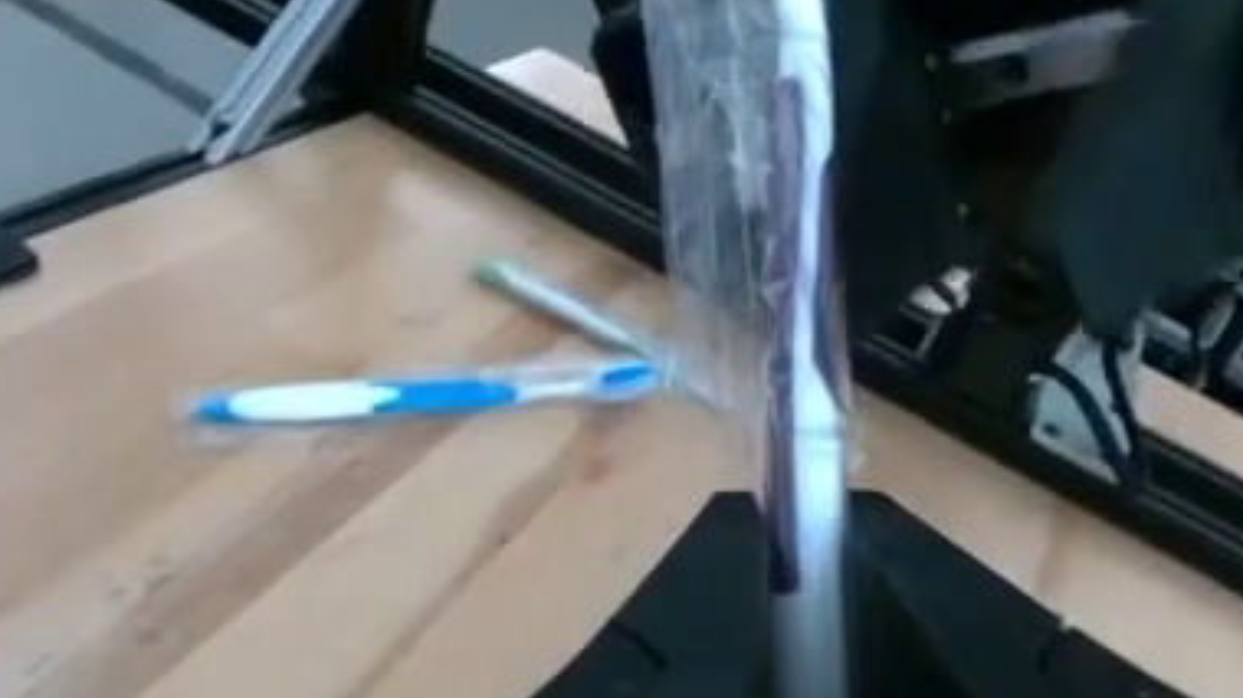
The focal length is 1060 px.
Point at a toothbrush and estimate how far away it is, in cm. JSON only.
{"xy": [329, 401], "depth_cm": 40.9}
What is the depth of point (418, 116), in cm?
59.4
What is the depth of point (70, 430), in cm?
35.9
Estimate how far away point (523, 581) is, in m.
0.37
